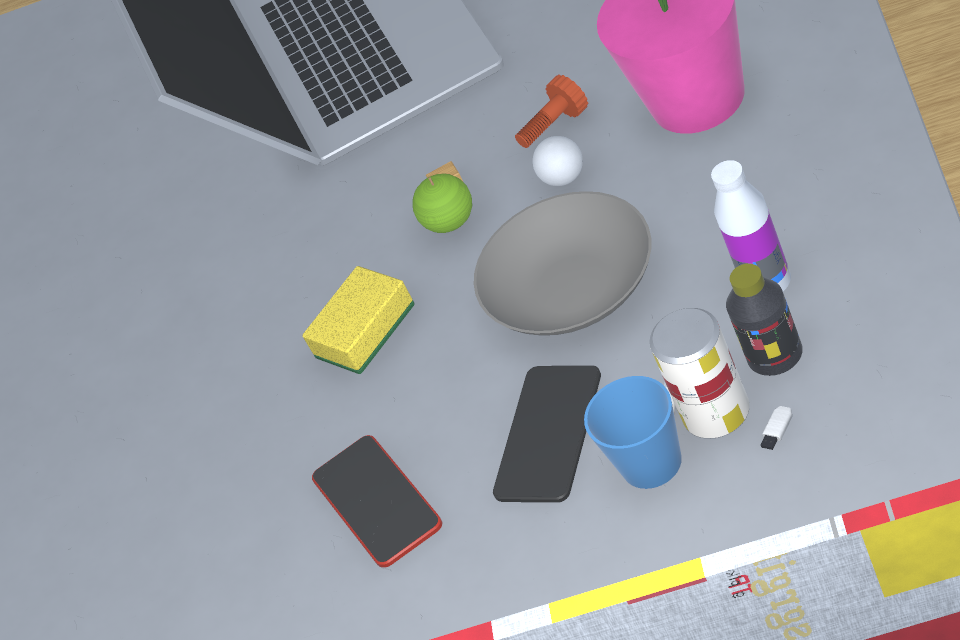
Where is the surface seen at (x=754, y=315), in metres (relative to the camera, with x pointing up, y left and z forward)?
(0.004, -0.255, 2.164)

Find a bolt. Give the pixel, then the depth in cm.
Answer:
(558,104), 252.4 cm

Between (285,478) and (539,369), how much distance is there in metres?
0.279

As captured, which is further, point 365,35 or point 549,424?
point 365,35

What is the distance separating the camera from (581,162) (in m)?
2.464

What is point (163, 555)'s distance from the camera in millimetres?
2333

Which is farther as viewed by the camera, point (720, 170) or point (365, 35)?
point (365, 35)

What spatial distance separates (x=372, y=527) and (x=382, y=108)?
23.17 inches

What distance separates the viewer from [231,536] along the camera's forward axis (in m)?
2.320

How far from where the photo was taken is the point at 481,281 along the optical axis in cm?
238.4

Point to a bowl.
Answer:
(563, 263)

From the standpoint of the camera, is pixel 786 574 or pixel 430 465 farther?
pixel 430 465

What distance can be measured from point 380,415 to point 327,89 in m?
0.503

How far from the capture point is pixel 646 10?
95.20 inches

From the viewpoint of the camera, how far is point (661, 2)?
2.395 metres

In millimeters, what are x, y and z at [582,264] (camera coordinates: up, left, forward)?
(57, -105, 2395)

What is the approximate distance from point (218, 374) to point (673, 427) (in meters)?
0.562

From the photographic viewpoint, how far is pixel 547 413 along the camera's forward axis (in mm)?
2275

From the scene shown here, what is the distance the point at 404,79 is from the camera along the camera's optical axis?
2.664 m
